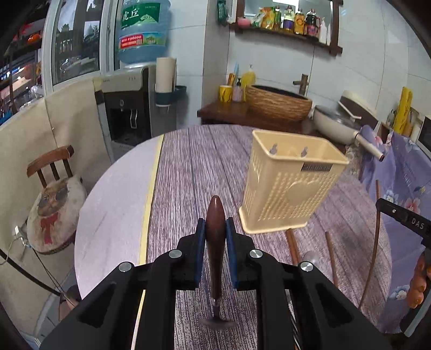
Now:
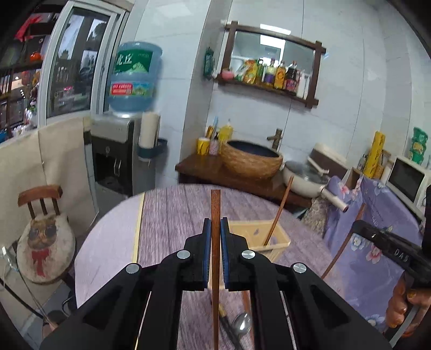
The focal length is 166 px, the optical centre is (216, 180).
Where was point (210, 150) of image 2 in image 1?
[233, 96]
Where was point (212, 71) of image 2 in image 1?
[226, 17]
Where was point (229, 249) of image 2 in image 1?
on the gripper
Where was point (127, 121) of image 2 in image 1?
[140, 69]
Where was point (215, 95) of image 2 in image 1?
[233, 44]
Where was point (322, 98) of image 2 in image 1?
[345, 47]
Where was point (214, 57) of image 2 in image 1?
[227, 6]
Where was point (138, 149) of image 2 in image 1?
[155, 95]
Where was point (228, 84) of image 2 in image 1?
[246, 31]
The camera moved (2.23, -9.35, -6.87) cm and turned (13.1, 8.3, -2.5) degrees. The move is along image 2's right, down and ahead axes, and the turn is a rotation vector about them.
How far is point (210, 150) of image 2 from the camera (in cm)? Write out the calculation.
Same point in image 1: (233, 96)
Lens distortion: too large to triangulate
Estimated depth ≈ 115.7 cm
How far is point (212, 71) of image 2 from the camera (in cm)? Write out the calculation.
Same point in image 1: (226, 17)
Lens distortion: too large to triangulate
Estimated depth ≈ 83.4 cm
